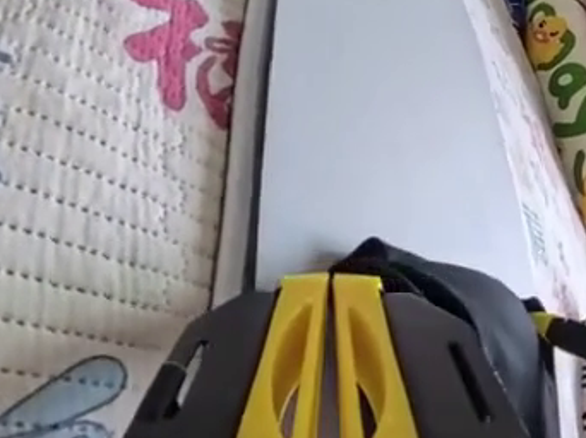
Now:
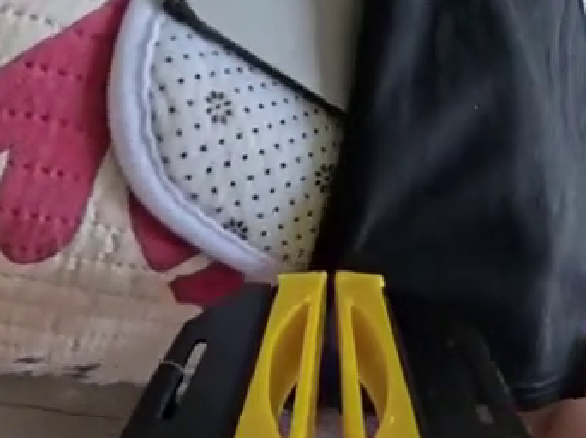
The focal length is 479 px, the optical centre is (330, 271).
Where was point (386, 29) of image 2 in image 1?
out of view
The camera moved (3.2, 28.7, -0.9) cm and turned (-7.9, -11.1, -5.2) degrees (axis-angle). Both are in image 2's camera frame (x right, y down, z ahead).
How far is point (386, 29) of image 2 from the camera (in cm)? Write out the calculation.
Match in image 1: out of view, so can't triangulate
Estimated depth ≈ 20.0 cm
